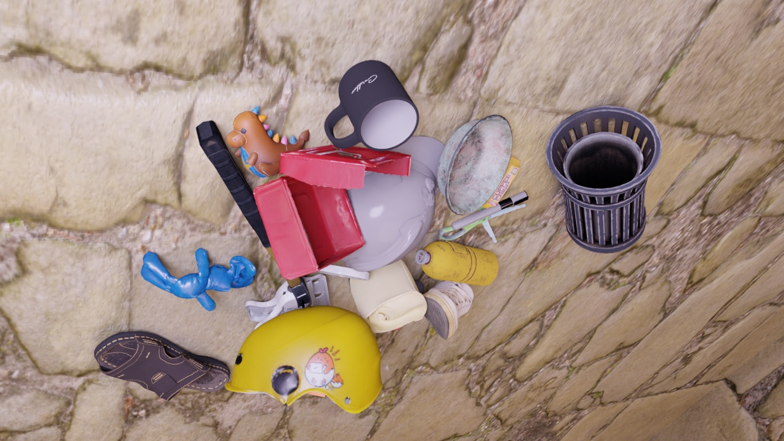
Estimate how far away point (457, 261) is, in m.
0.989
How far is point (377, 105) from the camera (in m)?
0.665
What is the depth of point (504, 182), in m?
0.930
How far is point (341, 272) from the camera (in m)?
0.922
